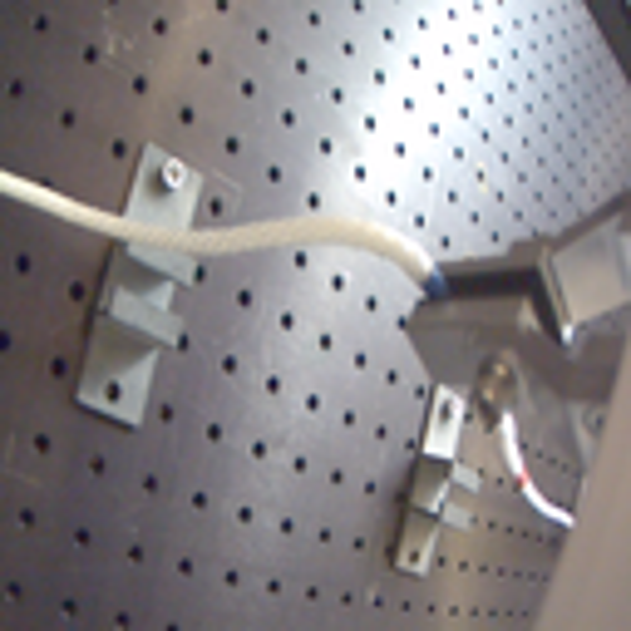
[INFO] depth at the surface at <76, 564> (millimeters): 190
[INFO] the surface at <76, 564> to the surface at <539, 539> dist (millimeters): 356
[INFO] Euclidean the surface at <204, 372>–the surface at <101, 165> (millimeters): 82
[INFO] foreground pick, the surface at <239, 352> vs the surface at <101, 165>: surface at <101, 165>
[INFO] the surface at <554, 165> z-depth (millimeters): 408
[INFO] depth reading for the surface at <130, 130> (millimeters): 207
